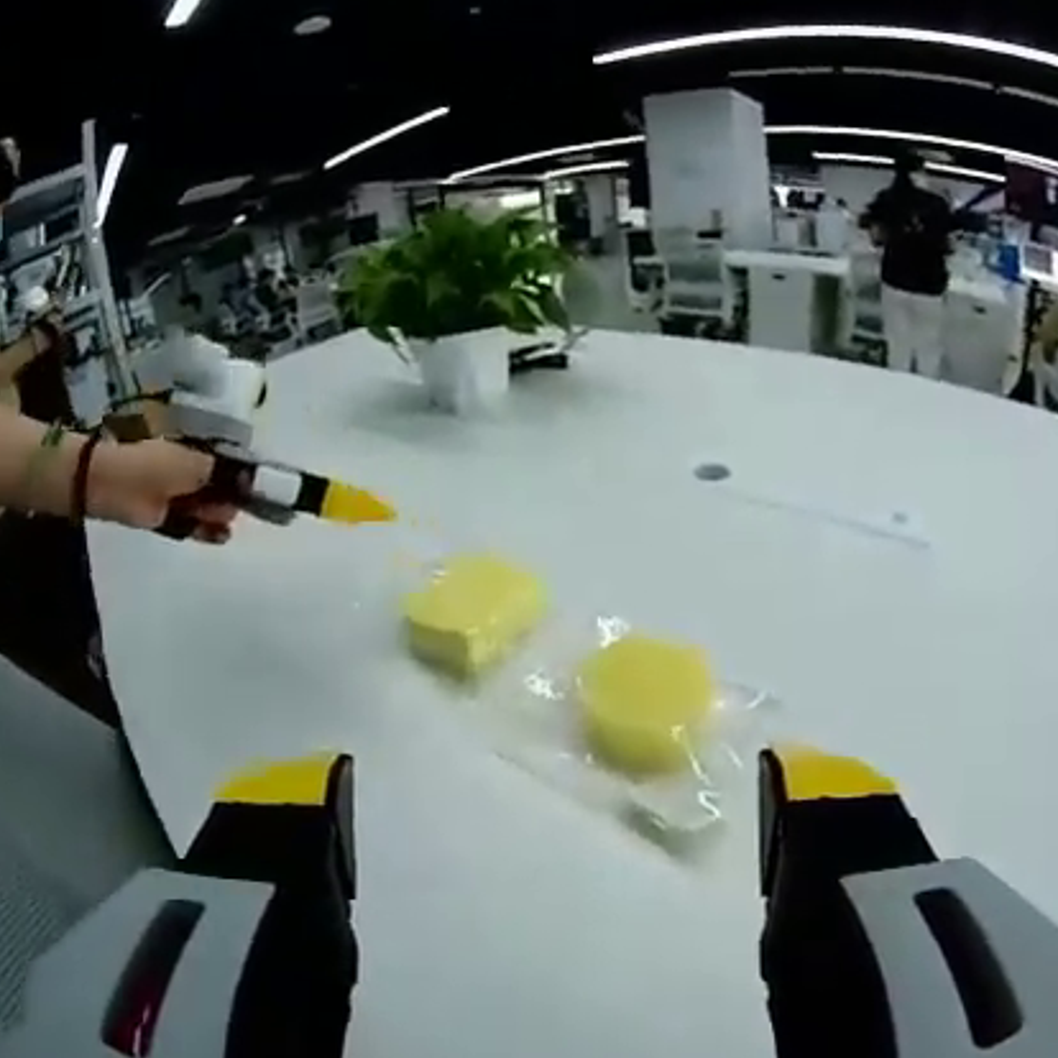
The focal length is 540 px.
Input: Is the potted plant a place that the bagged yellow block @ (481, 606) reaches by moving closer to the camera or farther from the camera?
A) farther B) closer
Output: A
Input: Is the bagged yellow block @ (481, 606) wider than 5 cm in width?
A) Yes B) No
Output: A
Input: Image question: is the bagged yellow block @ (481, 606) up or down from the potted plant?
A) down B) up
Output: A
